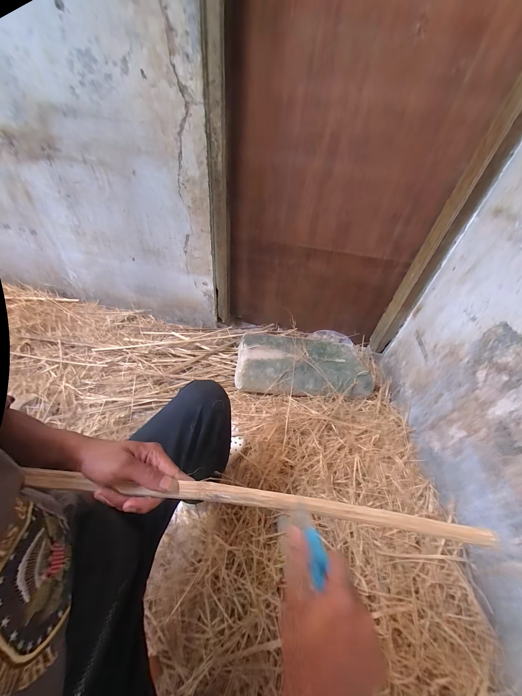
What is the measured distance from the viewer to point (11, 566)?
0.760 ft

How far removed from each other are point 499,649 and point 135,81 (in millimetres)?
1669

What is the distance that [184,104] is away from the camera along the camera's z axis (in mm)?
748

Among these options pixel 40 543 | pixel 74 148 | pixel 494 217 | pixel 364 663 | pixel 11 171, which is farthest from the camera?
pixel 11 171

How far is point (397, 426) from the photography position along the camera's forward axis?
2.905 feet

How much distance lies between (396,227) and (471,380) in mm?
639

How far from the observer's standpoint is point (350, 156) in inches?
33.33

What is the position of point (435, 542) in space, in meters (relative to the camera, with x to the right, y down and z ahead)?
(0.436, 0.485, 0.586)

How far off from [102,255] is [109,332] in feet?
1.28

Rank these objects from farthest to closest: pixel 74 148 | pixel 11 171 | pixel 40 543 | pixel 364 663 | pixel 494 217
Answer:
pixel 11 171
pixel 74 148
pixel 494 217
pixel 40 543
pixel 364 663

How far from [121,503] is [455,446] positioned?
0.83 m

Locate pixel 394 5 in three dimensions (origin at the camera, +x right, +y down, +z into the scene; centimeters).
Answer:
(33.7, -86.1, 59.1)

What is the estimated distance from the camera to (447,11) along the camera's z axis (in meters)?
0.60

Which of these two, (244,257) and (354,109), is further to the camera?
(244,257)

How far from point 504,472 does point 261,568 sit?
62.0 cm

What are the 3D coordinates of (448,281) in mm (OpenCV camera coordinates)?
(683, -242, 857)

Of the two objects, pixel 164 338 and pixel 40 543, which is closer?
pixel 40 543

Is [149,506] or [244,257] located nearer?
[149,506]

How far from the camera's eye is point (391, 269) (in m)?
1.05

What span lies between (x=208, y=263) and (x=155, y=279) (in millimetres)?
338

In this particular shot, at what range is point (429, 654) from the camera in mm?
468

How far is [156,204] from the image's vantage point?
94.7 cm

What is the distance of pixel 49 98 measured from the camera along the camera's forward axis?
2.695ft
